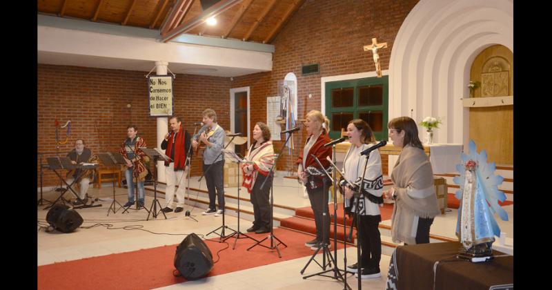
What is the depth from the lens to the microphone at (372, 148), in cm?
342.2
